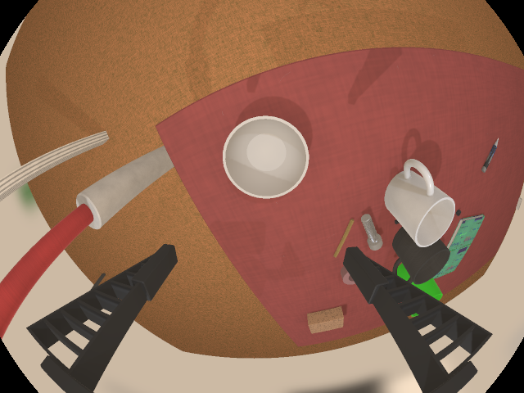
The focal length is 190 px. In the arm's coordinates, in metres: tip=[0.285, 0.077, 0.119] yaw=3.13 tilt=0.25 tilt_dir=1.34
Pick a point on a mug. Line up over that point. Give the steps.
Mug: at (417, 202)
Where the gripper would land: (267, 169)
Gap right in the image ≈ 0.181 m
Gap up in the image ≈ -0.005 m
Image right, in the arm's axes = (cos(yaw), sin(yaw)) = (cos(3.13), sin(3.13)) = (-1.000, 0.012)
Image up, in the arm's axes = (-sin(yaw), cos(yaw)) = (-0.012, -1.000)
Move = gap right × image right + gap up × image up = 0.181 × (-1.000, 0.012) + (-0.005) × (-0.012, -1.000) = (-0.181, 0.007) m
Goal = tip + move = (0.285, 0.077) + (-0.181, 0.007) = (0.104, 0.084) m
Distance to move = √((-0.181)² + 0.007²) = 0.181 m
Lined up before the move (within 0.02 m)? 0.181 ≥ 0.02, so no
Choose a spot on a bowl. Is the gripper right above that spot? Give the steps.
Bowl: at (265, 157)
Where the gripper would land: (267, 169)
Gap right in the image ≈ -0.003 m
Gap up in the image ≈ 0.015 m
Image right, in the arm's axes = (cos(yaw), sin(yaw)) = (cos(3.13), sin(3.13)) = (-1.000, 0.012)
Image up, in the arm's axes = (-sin(yaw), cos(yaw)) = (-0.012, -1.000)
Move = gap right × image right + gap up × image up = -0.003 × (-1.000, 0.012) + 0.015 × (-0.012, -1.000) = (0.003, -0.015) m
Goal = tip + move = (0.285, 0.077) + (0.003, -0.015) = (0.288, 0.062) m
Distance to move = √(0.003² + (-0.015)²) = 0.015 m
Lined up (within 0.02 m)? 0.015 < 0.02, so yes
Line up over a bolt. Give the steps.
Bolt: at (371, 232)
Where the gripper would land: (267, 169)
Gap right in the image ≈ 0.161 m
Gap up in the image ≈ -0.085 m
Image right, in the arm's axes = (cos(yaw), sin(yaw)) = (cos(3.13), sin(3.13)) = (-1.000, 0.012)
Image up, in the arm's axes = (-sin(yaw), cos(yaw)) = (-0.012, -1.000)
Move = gap right × image right + gap up × image up = 0.161 × (-1.000, 0.012) + (-0.085) × (-0.012, -1.000) = (-0.160, 0.087) m
Goal = tip + move = (0.285, 0.077) + (-0.160, 0.087) = (0.125, 0.164) m
Distance to move = √((-0.160)² + 0.087²) = 0.182 m
Lined up before the move (within 0.02 m)? 0.182 ≥ 0.02, so no
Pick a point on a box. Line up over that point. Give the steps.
Box: at (325, 320)
Where the gripper would land: (267, 169)
Gap right in the image ≈ 0.152 m
Gap up in the image ≈ -0.355 m
Image right, in the arm's axes = (cos(yaw), sin(yaw)) = (cos(3.13), sin(3.13)) = (-1.000, 0.012)
Image up, in the arm's axes = (-sin(yaw), cos(yaw)) = (-0.012, -1.000)
Move = gap right × image right + gap up × image up = 0.152 × (-1.000, 0.012) + (-0.355) × (-0.012, -1.000) = (-0.148, 0.357) m
Goal = tip + move = (0.285, 0.077) + (-0.148, 0.357) = (0.137, 0.434) m
Distance to move = √((-0.148)² + 0.357²) = 0.386 m
Lined up before the move (within 0.02 m)? 0.386 ≥ 0.02, so no
